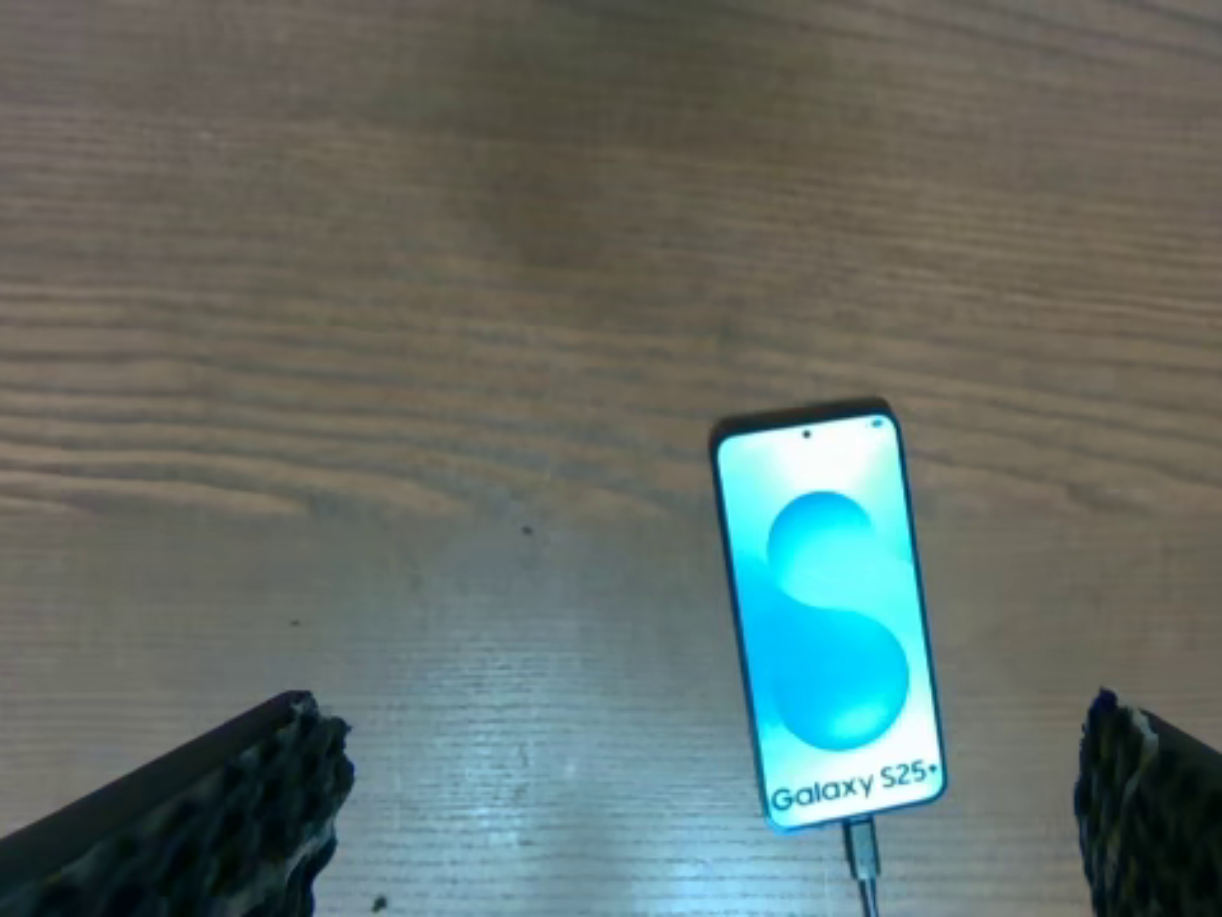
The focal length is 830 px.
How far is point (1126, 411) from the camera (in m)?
0.349
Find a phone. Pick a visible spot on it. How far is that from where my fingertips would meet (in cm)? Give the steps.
Where the fingertips would meet: pixel (710, 752), depth: about 9.5 cm
Phone: pixel (823, 569), depth: about 32.0 cm
Forward = object depth - fingertip depth = 32.0 - 9.5 = 22.5 cm
Right of the fingertips: about 4.1 cm
Down from the fingertips: about 0.8 cm
Distance = sqrt(forward^2 + right^2 + down^2) = sqrt(22.5^2 + 4.1^2 + 0.8^2) = 22.9 cm
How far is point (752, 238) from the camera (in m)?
0.325
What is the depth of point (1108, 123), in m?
0.348
